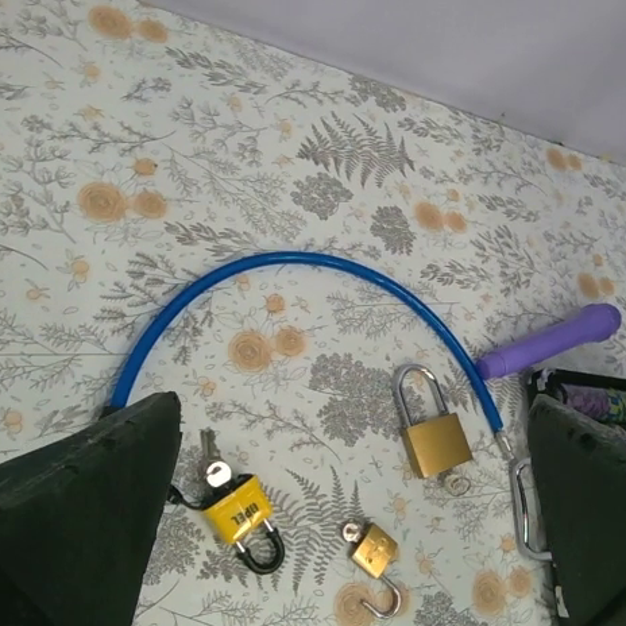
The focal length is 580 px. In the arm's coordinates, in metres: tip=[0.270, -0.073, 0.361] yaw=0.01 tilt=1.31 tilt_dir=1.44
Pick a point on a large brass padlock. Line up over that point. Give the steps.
Large brass padlock: pixel (436, 444)
Going straight down, the gripper lands at: (133, 517)
Error right in the image ≈ 0.267 m
Error up in the image ≈ 0.079 m
Image right, in the arm's axes = (cos(yaw), sin(yaw)) = (cos(0.01), sin(0.01)) = (1.000, 0.010)
Image up, in the arm's axes = (-sin(yaw), cos(yaw)) = (-0.010, 1.000)
Move = error right * image right + error up * image up = 0.267 * (1.000, 0.010) + 0.079 * (-0.010, 1.000) = (0.266, 0.082) m
Goal = tip + move = (0.270, -0.073) + (0.266, 0.082) = (0.536, 0.009) m
Length of the move = sqrt(0.266^2 + 0.082^2) = 0.278 m
Lined up to begin with (within 0.02 m)? 0.278 >= 0.02, so no
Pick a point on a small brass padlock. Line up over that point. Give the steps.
Small brass padlock: pixel (377, 547)
Going straight down, the gripper lands at: (133, 517)
Error right in the image ≈ 0.204 m
Error up in the image ≈ -0.016 m
Image right, in the arm's axes = (cos(yaw), sin(yaw)) = (cos(0.01), sin(0.01)) = (1.000, 0.010)
Image up, in the arm's axes = (-sin(yaw), cos(yaw)) = (-0.010, 1.000)
Move = error right * image right + error up * image up = 0.204 * (1.000, 0.010) + (-0.016) * (-0.010, 1.000) = (0.204, -0.014) m
Goal = tip + move = (0.270, -0.073) + (0.204, -0.014) = (0.474, -0.087) m
Length of the move = sqrt(0.204^2 + (-0.014)^2) = 0.204 m
Lined up to begin with (within 0.02 m)? 0.204 >= 0.02, so no
